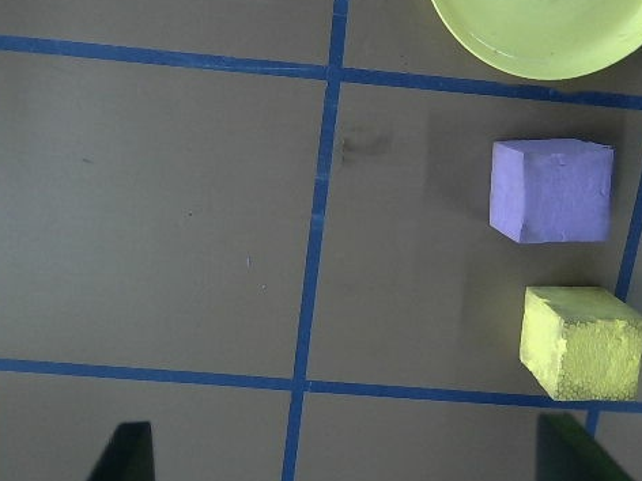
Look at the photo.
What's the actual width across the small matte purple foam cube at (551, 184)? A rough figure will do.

75 millimeters

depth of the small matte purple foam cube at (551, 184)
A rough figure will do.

399 millimeters

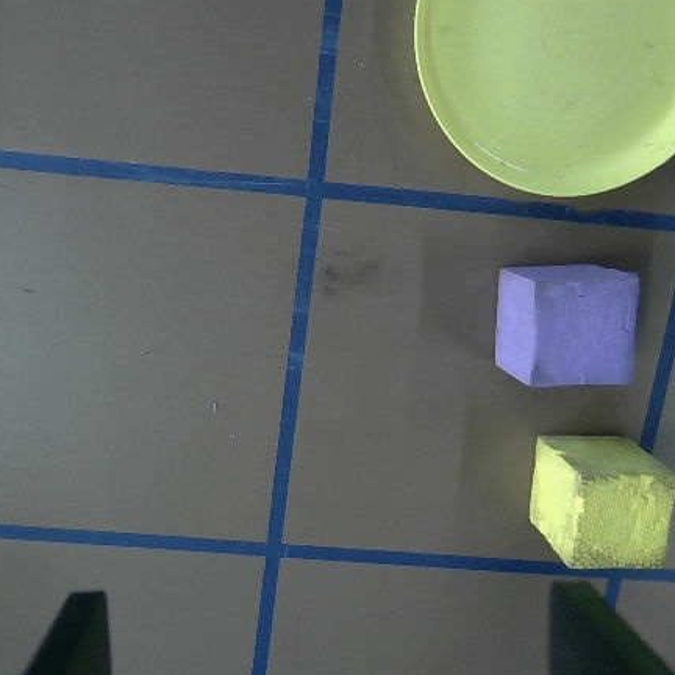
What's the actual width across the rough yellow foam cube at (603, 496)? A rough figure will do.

85 millimeters

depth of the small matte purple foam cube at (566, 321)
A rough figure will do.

395 millimeters

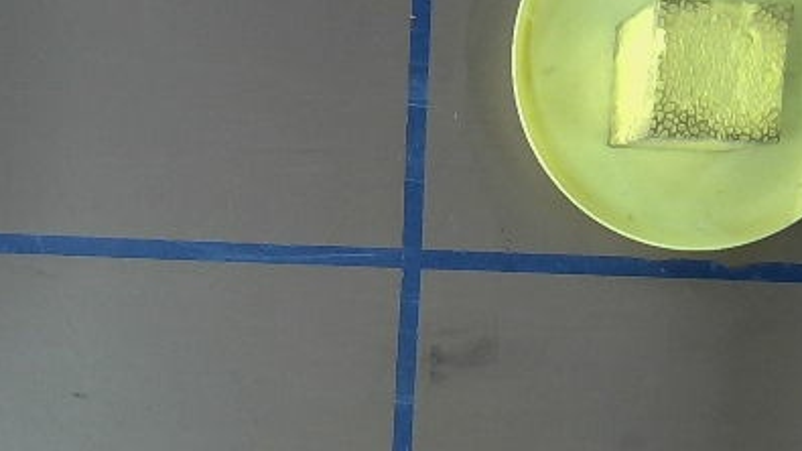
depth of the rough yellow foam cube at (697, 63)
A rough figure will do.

407 millimeters

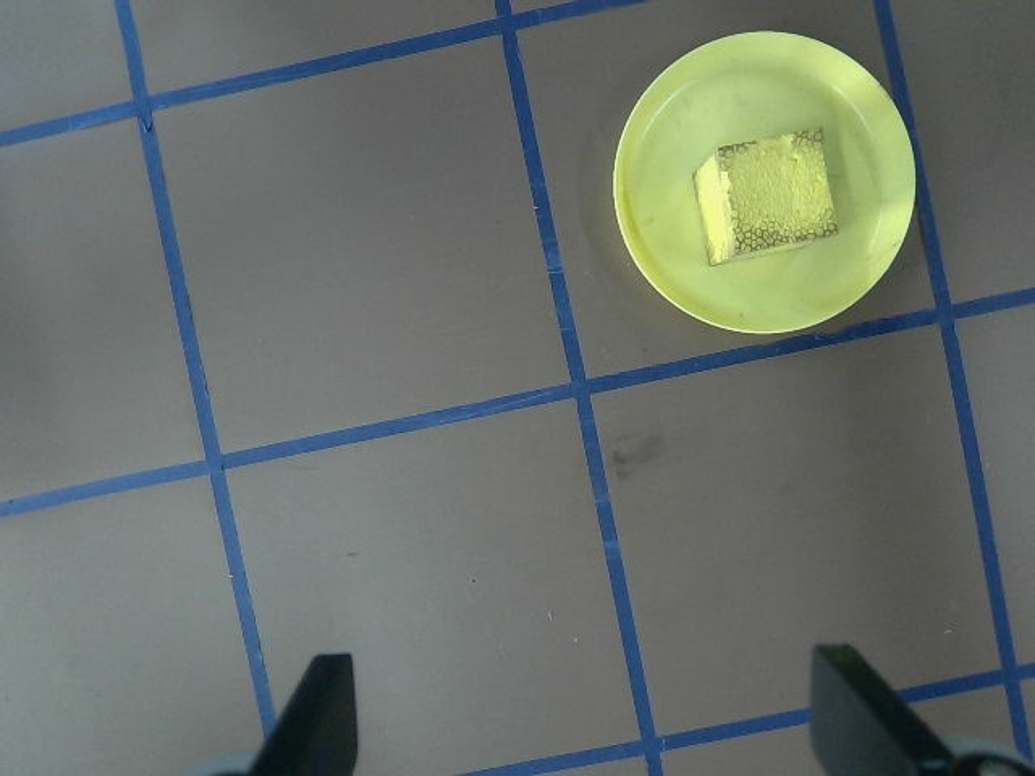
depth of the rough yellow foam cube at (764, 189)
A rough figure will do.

413 millimeters

